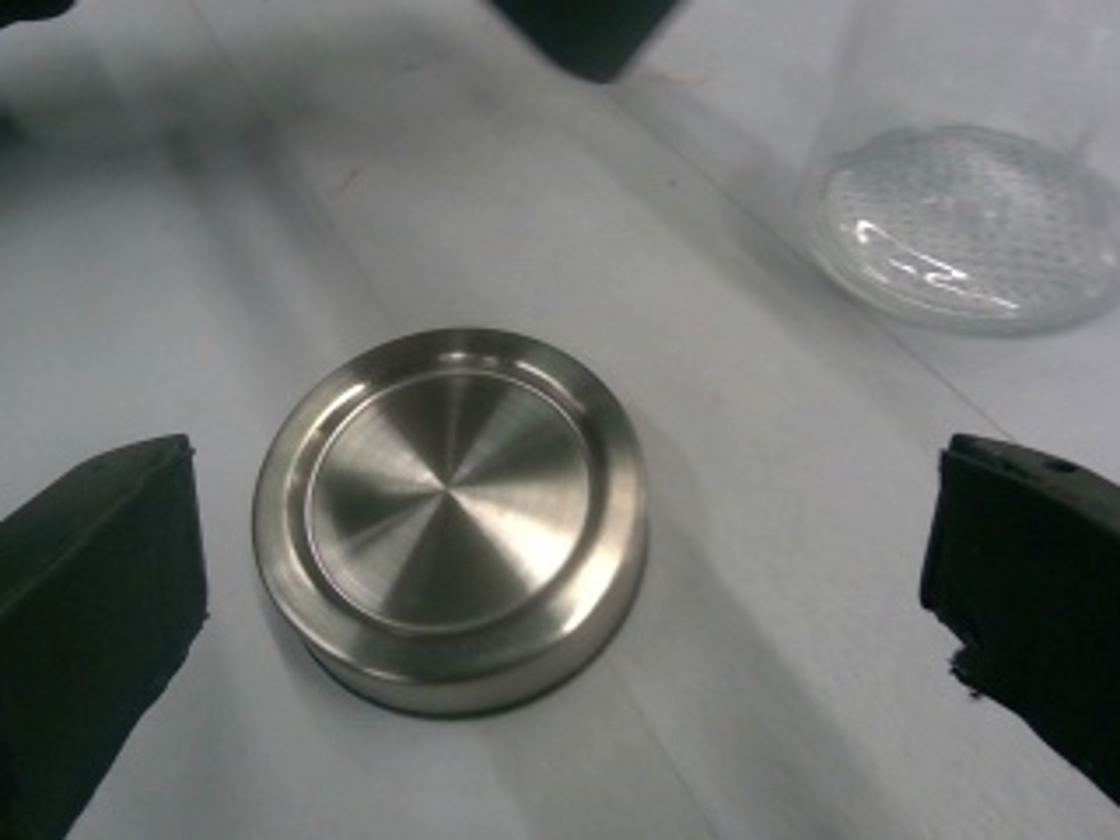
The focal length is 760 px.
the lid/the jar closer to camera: The lid
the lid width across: 7 cm
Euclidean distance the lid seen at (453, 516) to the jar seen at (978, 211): 15 cm
